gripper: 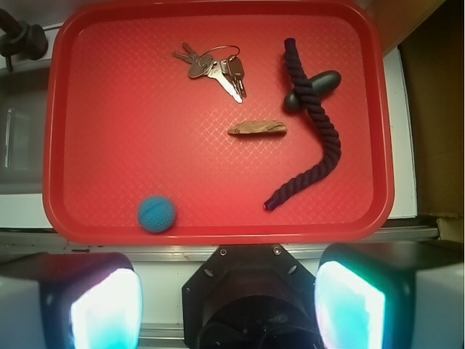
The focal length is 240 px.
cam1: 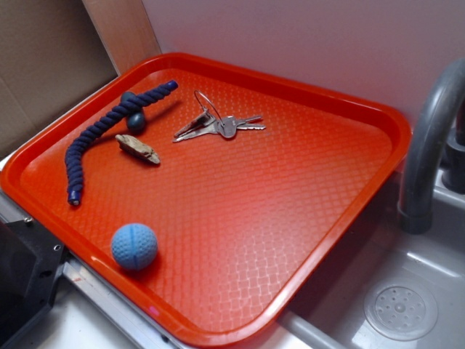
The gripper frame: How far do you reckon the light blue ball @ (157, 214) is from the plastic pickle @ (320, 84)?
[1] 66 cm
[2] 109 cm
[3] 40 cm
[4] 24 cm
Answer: 4
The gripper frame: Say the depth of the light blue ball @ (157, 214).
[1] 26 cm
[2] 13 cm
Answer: 1
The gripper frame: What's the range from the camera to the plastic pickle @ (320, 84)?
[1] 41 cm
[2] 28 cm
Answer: 2
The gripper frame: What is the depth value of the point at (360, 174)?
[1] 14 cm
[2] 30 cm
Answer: 2
